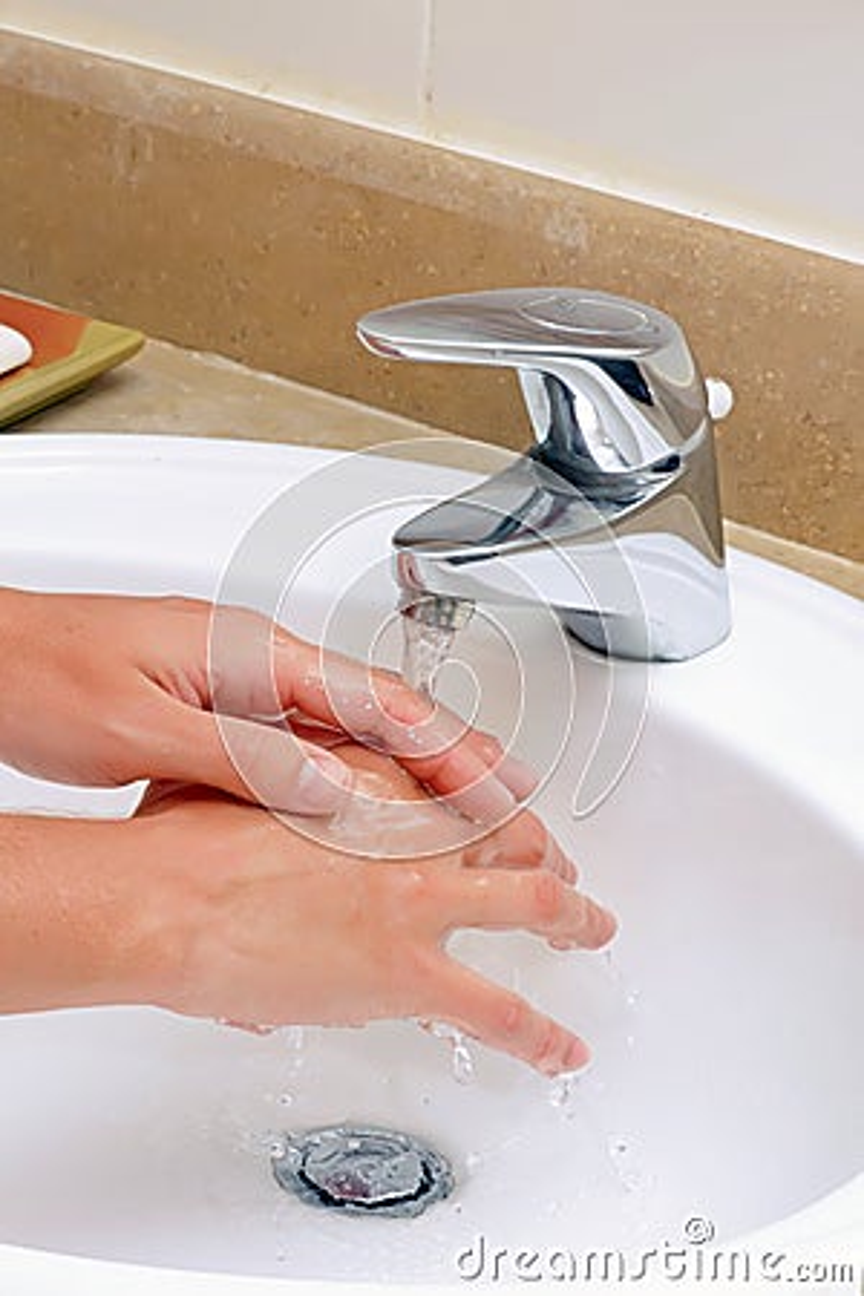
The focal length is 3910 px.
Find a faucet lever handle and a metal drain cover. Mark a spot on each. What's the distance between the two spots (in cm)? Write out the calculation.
Faucet lever handle: pixel (565, 367), depth ~ 128.8 cm
Metal drain cover: pixel (364, 1170), depth ~ 134.2 cm
Offset in the image plane ~ 28.0 cm
Depth offset = 134.2 - 128.8 = 5.4 cm
Distance = sqrt(offset in the image plane**2 + depth offset**2) = sqrt(28.0**2 + 5.4**2) = 28.5 cm
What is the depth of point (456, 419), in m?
1.585
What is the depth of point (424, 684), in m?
1.342
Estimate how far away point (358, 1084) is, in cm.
137.3
